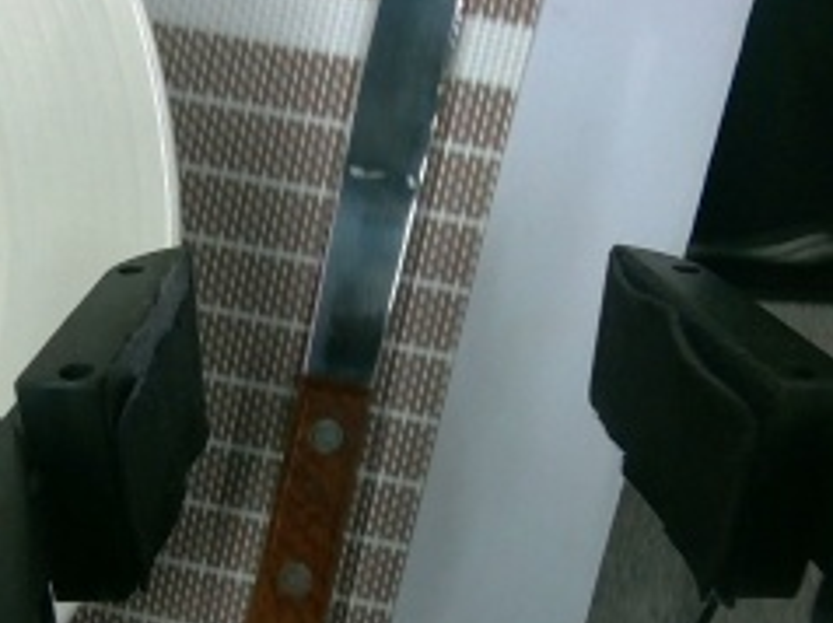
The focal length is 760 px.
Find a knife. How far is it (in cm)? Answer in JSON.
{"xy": [414, 29], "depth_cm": 13.4}
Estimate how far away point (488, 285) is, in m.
0.141
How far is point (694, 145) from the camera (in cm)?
13.7
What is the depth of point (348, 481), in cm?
14.1
